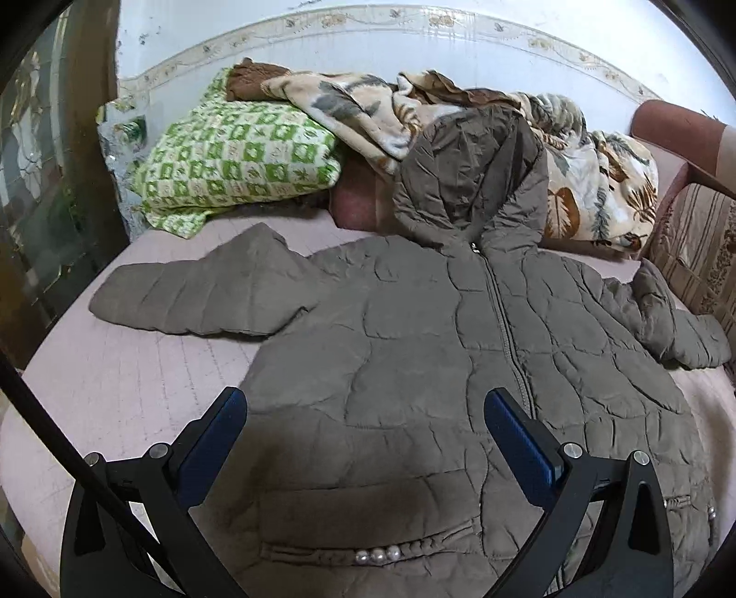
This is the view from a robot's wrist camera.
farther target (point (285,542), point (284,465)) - Point (284,465).
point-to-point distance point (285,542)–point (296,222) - 21 in.
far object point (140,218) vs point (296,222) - Point (140,218).
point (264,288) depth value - 12 in.
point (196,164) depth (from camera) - 17 in.
